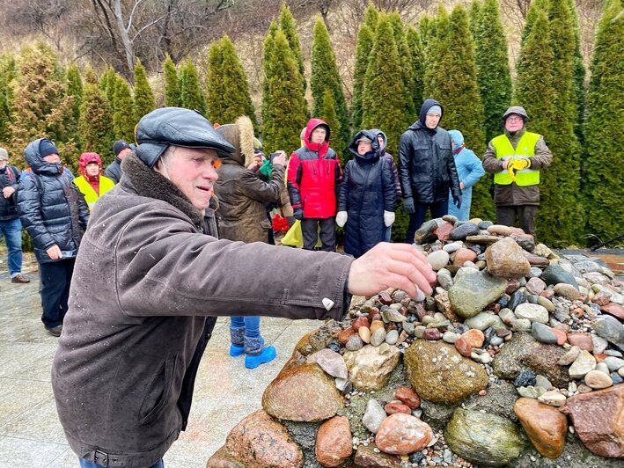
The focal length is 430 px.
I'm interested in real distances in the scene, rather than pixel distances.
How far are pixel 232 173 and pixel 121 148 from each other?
10.5 feet

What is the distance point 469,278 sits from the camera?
2574 millimetres

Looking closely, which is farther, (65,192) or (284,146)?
(284,146)

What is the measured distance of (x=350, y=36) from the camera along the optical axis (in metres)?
13.3

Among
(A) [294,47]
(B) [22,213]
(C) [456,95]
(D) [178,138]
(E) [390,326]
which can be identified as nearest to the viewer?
(D) [178,138]

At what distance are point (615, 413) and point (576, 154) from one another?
632cm

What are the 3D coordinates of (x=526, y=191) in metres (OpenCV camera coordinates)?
(2.76, -0.55, 5.47)

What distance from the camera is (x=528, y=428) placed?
209 cm

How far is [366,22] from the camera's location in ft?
26.4

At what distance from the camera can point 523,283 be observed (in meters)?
2.70

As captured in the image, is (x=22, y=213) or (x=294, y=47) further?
(x=294, y=47)

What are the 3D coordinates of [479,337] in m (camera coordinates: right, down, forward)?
(0.96, 0.59, 2.43)

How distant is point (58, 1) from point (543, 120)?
23903 millimetres

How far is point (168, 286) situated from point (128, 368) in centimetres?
49

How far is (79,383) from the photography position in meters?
1.37

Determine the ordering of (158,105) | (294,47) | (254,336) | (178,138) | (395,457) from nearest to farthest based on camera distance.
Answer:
1. (178,138)
2. (395,457)
3. (254,336)
4. (294,47)
5. (158,105)

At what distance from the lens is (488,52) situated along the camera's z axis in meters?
7.60

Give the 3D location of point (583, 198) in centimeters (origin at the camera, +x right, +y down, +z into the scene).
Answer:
(467, -61, 730)

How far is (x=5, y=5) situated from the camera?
2270 cm

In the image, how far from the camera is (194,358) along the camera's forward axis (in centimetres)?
169

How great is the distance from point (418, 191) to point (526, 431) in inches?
143

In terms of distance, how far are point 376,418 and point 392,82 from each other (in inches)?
248

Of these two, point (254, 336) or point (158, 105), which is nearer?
point (254, 336)
